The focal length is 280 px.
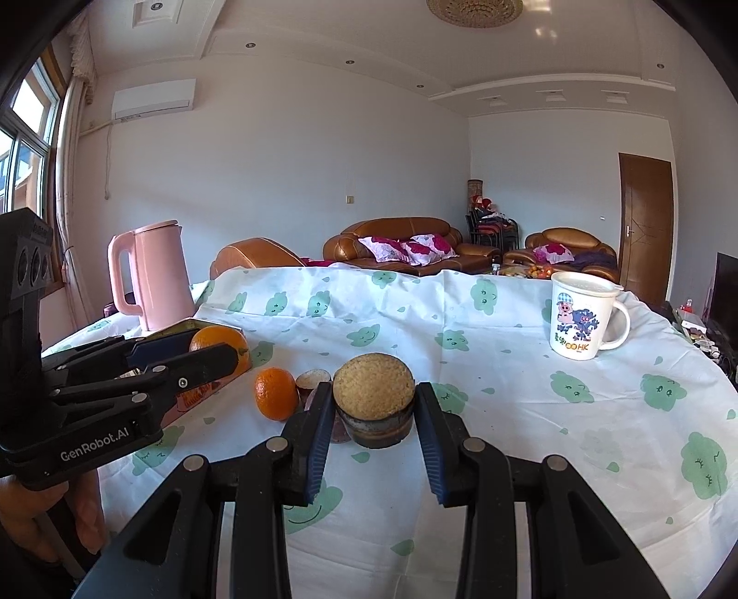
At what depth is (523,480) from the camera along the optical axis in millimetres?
62

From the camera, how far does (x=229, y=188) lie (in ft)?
6.937

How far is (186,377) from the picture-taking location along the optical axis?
11.3 centimetres

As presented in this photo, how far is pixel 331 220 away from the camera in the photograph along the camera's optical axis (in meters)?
2.875

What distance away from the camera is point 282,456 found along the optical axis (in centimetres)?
7.1

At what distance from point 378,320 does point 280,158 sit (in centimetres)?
261.1

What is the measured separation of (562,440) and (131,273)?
28.29 inches

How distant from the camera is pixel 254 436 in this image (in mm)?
210

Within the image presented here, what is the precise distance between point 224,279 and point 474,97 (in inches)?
172.63

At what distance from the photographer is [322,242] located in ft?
9.400

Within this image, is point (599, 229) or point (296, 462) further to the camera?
point (599, 229)

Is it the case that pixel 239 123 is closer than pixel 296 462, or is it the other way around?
pixel 296 462

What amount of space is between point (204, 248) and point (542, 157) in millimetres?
4526

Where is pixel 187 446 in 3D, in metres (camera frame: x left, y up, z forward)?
(0.160, -0.112, 0.188)

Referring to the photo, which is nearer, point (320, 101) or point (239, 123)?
point (239, 123)

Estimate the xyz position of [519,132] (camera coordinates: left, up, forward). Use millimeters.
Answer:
(-2302, 2904, 3291)

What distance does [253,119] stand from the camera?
2.031m

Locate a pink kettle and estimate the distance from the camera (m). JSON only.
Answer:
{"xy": [156, 276], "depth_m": 0.439}

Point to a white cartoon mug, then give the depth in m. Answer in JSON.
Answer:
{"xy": [581, 317], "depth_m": 0.269}
